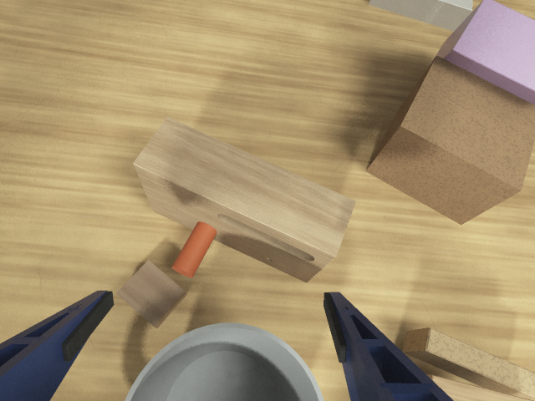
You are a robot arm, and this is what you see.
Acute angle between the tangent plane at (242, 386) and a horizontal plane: 0 deg
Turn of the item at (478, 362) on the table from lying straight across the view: 22 deg
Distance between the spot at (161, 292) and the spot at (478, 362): 192 millimetres
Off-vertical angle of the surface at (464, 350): 90 deg
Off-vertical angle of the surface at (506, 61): 52 deg
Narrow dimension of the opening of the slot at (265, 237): 12 millimetres
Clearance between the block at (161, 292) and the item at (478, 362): 146 millimetres
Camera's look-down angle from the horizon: 64 deg
